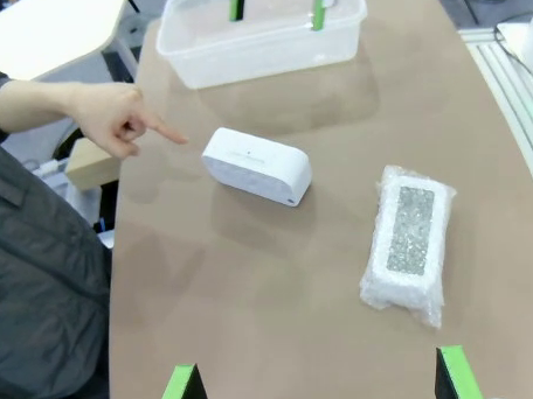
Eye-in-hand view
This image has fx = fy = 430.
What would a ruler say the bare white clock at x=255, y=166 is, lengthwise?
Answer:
around 14.1 centimeters
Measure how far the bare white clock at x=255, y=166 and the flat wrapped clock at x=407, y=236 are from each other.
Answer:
around 19.7 centimeters
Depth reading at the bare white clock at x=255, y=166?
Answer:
around 50.0 centimeters
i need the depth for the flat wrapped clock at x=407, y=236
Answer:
around 45.8 centimeters
